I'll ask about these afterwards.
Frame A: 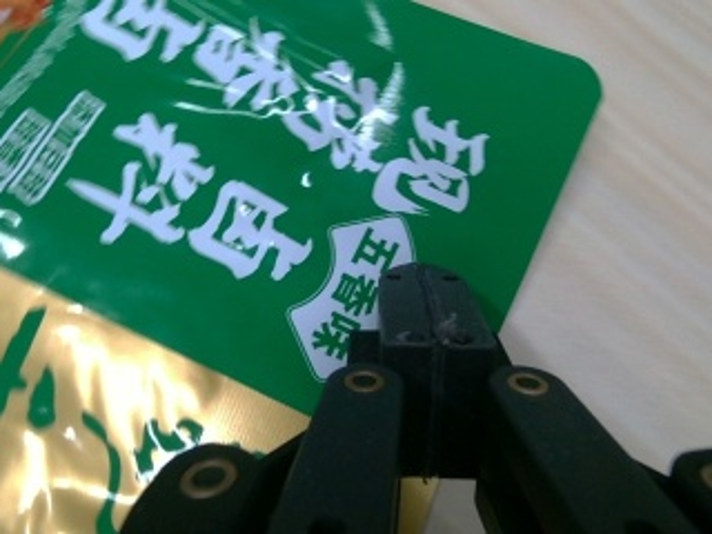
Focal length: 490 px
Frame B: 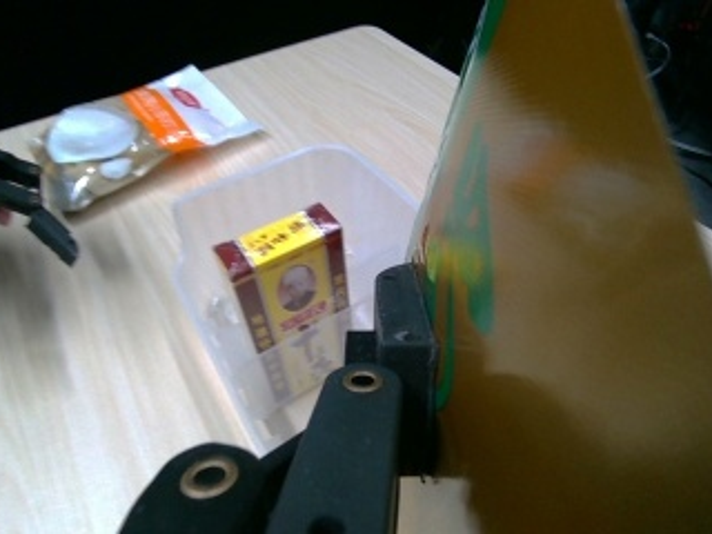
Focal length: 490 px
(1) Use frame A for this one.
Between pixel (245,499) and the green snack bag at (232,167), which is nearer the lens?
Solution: pixel (245,499)
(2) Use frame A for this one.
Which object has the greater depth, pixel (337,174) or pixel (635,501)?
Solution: pixel (337,174)
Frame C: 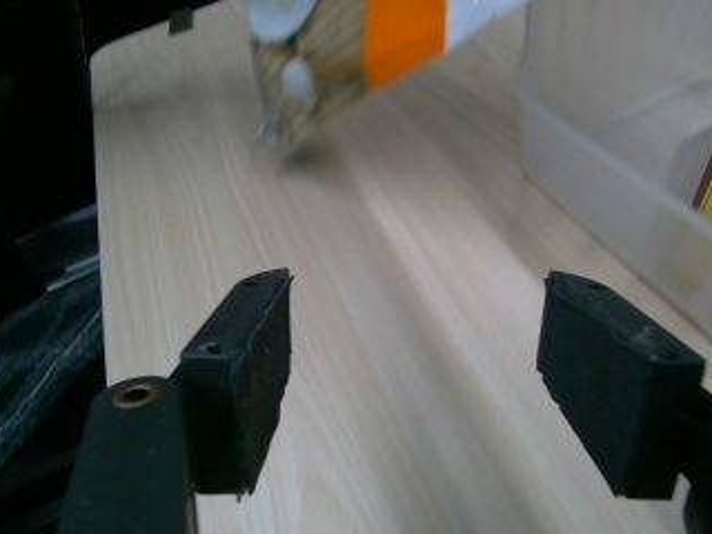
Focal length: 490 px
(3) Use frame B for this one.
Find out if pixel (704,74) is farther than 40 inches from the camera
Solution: yes
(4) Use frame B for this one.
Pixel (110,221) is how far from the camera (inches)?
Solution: roughly 17.2 inches
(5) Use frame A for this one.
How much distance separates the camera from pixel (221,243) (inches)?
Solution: roughly 5.0 inches
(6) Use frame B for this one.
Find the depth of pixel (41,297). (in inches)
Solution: roughly 15.0 inches
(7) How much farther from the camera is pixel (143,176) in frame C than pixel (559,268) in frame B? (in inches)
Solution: 9.7 inches
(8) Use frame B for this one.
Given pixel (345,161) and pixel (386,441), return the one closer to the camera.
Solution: pixel (386,441)
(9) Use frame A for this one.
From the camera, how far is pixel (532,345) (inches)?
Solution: roughly 4.6 inches
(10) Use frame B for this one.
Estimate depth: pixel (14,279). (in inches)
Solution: roughly 15.5 inches
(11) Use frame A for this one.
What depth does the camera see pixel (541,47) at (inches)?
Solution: roughly 5.4 inches
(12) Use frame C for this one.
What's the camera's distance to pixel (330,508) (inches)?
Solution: roughly 6.2 inches
